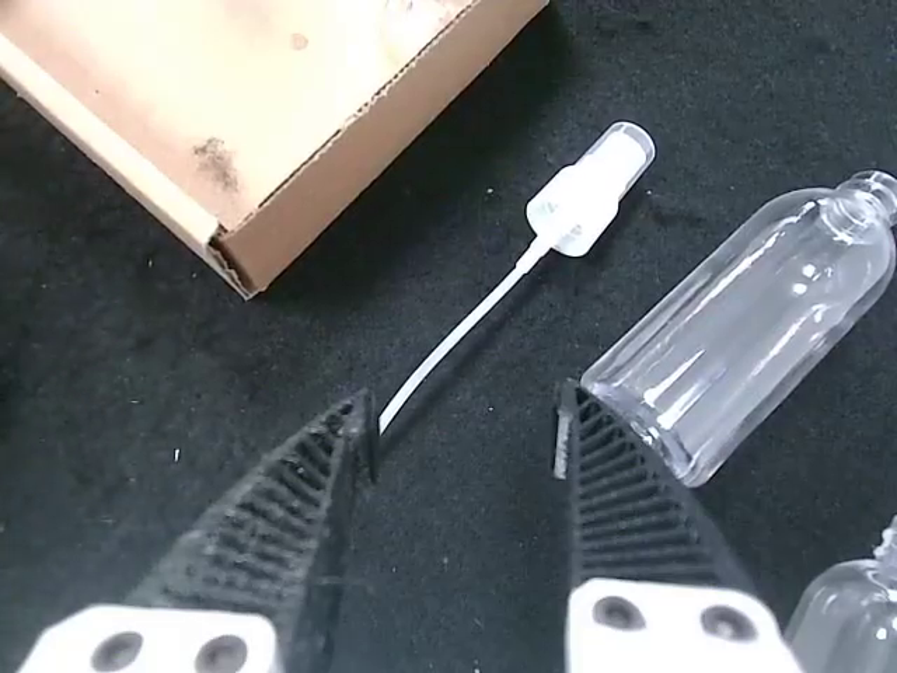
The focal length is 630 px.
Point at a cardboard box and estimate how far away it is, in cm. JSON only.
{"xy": [244, 118], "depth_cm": 20.7}
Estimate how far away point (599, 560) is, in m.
0.090
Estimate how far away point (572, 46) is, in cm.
21.8
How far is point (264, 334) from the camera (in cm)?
19.2
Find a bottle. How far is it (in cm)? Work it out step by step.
Pixel: (718, 354)
Edge pixels: (711, 255), (819, 359)
Size in pixels = √((819 - 711)² + (359 - 255)²) = 150 px
Real size ≈ 4.3 cm
Depth = focal length · real size / size in pixels = 630 · 4.3 / 150 = 18.1 cm
